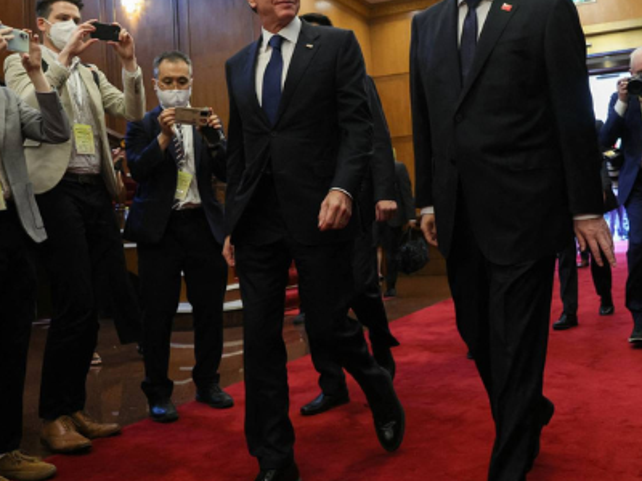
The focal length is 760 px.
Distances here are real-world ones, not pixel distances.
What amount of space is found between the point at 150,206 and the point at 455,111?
5.35 ft

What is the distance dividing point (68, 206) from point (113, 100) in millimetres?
690

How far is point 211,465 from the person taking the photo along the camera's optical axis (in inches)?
97.4

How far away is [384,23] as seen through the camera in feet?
34.4

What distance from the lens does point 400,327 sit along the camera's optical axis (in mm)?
5063

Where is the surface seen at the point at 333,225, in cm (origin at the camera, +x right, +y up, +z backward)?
(3, 4, -205)

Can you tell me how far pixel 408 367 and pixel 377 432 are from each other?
4.33 ft

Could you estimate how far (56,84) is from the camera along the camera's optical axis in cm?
279

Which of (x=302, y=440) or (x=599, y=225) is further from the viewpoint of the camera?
(x=302, y=440)

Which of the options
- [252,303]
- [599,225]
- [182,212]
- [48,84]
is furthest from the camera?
[182,212]

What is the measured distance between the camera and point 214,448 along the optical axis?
2.67 meters

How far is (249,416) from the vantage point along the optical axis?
2.14 metres

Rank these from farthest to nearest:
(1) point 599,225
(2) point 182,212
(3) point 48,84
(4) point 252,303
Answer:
(2) point 182,212 → (3) point 48,84 → (4) point 252,303 → (1) point 599,225

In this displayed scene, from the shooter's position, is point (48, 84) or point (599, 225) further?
point (48, 84)

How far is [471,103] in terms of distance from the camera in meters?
1.82

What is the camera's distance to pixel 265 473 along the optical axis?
2083mm

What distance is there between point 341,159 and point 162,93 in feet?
4.04

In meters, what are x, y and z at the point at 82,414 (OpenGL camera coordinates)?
(-0.88, -0.64, -2.91)

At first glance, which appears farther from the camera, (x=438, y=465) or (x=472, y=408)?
(x=472, y=408)

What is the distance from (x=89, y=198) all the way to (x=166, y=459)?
982 millimetres

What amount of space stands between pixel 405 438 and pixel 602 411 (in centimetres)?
73

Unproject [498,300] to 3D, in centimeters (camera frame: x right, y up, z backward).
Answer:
(42, -14, -178)

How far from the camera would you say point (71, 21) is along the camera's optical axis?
2.94m
